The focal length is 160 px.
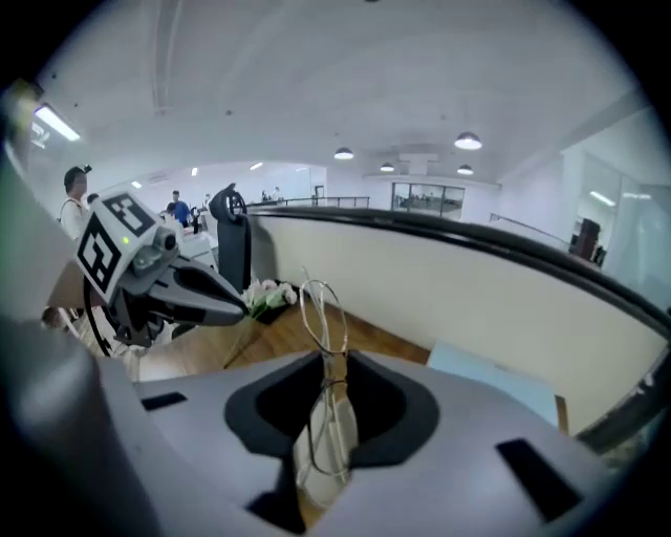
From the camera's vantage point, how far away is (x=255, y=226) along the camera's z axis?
0.721 metres

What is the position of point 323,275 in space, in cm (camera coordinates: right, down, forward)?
(-4.4, 1.5, 50.1)

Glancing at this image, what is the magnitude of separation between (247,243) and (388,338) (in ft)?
1.877

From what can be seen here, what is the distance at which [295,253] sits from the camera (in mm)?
567

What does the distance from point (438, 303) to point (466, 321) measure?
70mm

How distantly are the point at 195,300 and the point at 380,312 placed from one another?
15.18 inches

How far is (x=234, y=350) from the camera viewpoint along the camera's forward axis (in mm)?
342

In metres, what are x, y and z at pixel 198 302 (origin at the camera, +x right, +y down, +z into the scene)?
(-0.142, 0.033, 0.130)

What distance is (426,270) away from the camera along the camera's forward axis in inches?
11.61

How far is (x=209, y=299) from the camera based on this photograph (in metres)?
0.144

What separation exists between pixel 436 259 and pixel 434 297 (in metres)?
0.082

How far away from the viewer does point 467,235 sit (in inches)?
9.93

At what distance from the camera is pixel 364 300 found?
0.427 m

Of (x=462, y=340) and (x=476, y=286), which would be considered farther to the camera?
(x=462, y=340)

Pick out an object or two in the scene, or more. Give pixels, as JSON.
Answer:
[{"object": "glasses", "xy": [321, 315]}]

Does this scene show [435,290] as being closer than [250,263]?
Yes

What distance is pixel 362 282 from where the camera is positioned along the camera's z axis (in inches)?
16.18

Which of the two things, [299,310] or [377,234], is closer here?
[377,234]
